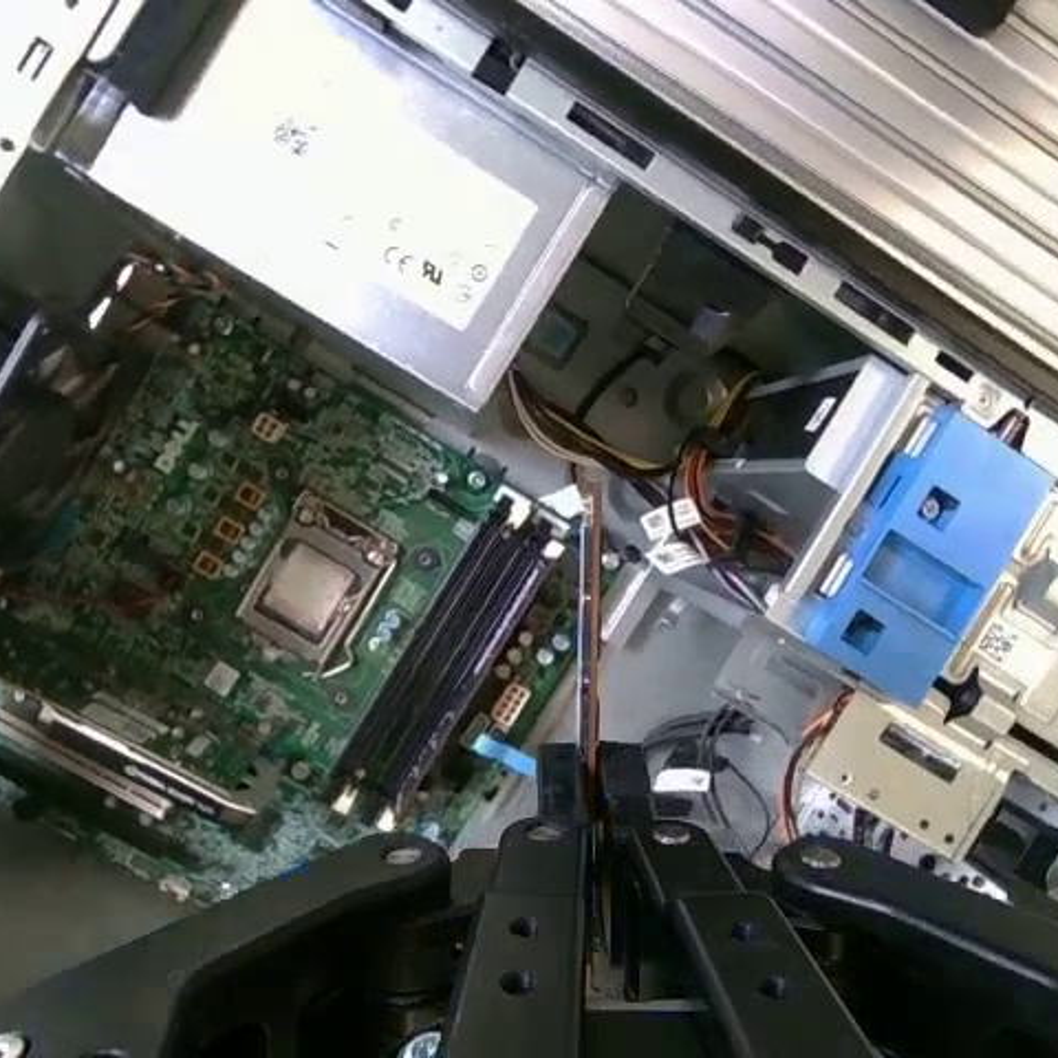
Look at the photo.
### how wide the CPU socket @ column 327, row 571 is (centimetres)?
About 4.9 cm across.

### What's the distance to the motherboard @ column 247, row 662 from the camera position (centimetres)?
I'd say 39.8 cm.

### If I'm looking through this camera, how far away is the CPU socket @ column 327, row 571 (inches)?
The depth is 15.4 in.

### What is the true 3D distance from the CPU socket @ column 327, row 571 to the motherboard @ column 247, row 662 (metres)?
Roughly 0.057 m in a straight line.

